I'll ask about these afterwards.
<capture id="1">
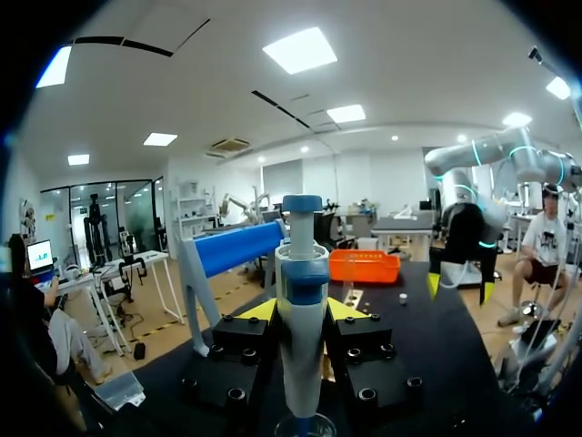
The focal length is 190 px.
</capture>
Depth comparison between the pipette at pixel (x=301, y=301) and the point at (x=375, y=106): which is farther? the point at (x=375, y=106)
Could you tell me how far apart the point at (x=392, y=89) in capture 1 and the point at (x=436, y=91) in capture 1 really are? 73cm
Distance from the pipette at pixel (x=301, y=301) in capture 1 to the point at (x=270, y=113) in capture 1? 336cm
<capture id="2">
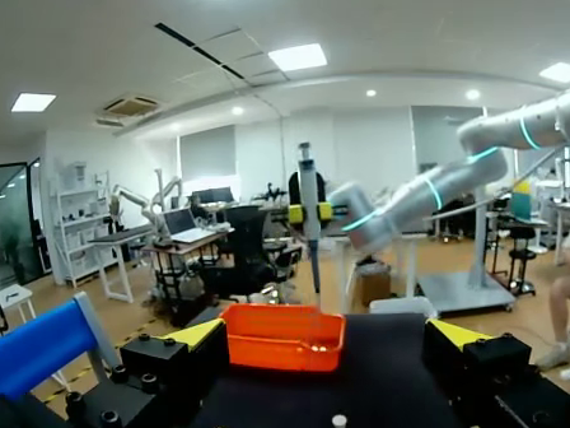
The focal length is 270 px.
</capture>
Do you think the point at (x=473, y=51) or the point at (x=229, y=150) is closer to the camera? the point at (x=473, y=51)
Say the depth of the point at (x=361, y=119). 488cm
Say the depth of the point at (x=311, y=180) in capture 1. 583cm
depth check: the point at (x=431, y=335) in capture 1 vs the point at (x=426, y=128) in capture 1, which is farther the point at (x=426, y=128) in capture 1
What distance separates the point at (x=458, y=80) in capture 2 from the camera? 299cm
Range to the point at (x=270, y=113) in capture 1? 278cm
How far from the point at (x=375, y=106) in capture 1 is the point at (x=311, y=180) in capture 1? 339cm
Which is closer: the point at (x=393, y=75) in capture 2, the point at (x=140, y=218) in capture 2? the point at (x=393, y=75) in capture 2
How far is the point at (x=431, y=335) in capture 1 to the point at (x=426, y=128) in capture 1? 424cm
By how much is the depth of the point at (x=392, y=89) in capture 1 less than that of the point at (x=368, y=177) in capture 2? 296cm
